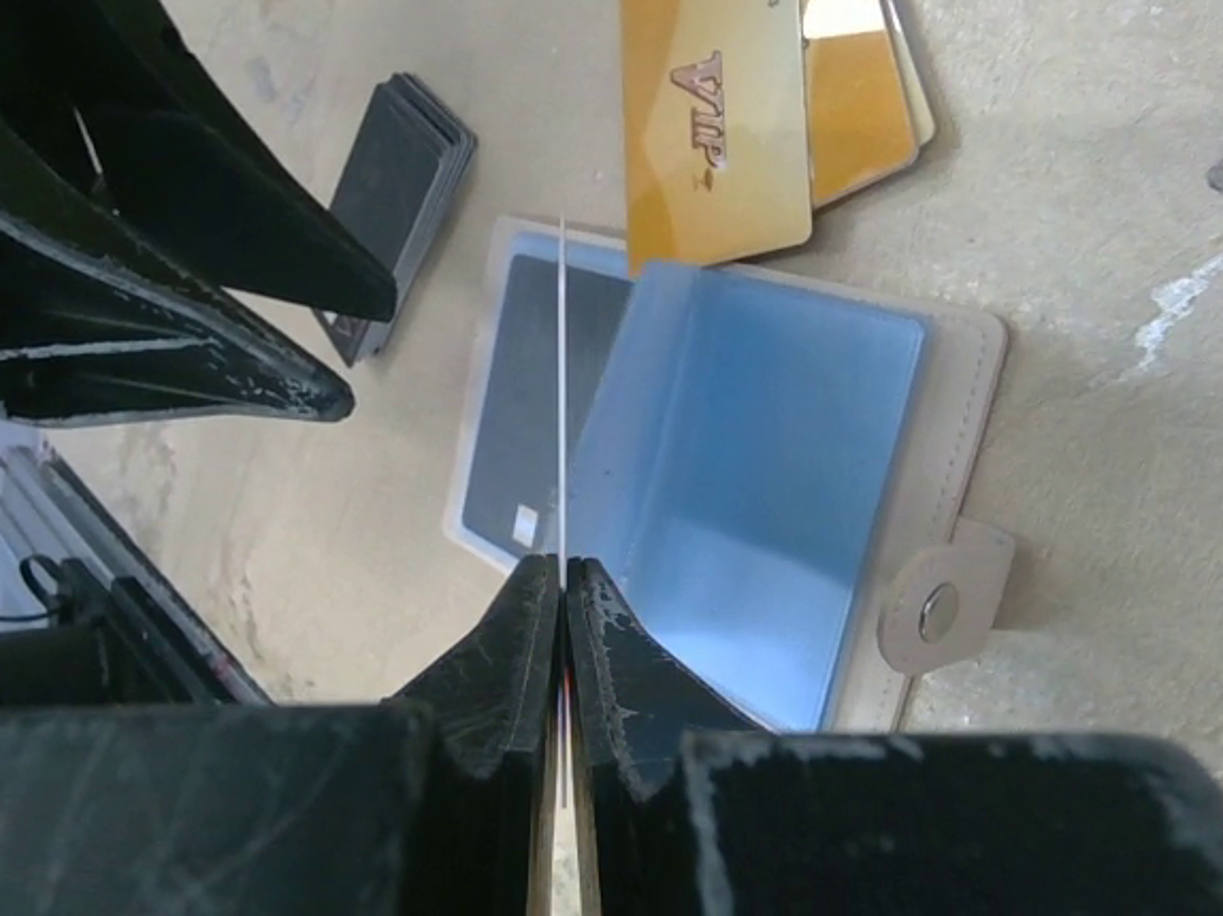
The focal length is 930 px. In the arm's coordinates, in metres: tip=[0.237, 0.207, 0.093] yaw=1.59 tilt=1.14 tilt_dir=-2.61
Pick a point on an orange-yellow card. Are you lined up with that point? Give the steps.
Orange-yellow card: at (714, 56)
Going straight down, the gripper lands at: (831, 563)
Gap right in the image ~ -0.021 m
Gap up in the image ~ 0.119 m
Image right, in the arm's axes = (cos(yaw), sin(yaw)) = (cos(1.59), sin(1.59)) = (-0.019, 1.000)
Image up, in the arm's axes = (-sin(yaw), cos(yaw)) = (-1.000, -0.019)
Move = gap right * image right + gap up * image up = -0.021 * (-0.019, 1.000) + 0.119 * (-1.000, -0.019) = (-0.119, -0.023) m
Goal = tip + move = (0.237, 0.207) + (-0.119, -0.023) = (0.118, 0.184) m
Length of the move = sqrt((-0.119)**2 + (-0.023)**2) = 0.121 m
Lined up (within 0.02 m)? 0.121 >= 0.02, so no
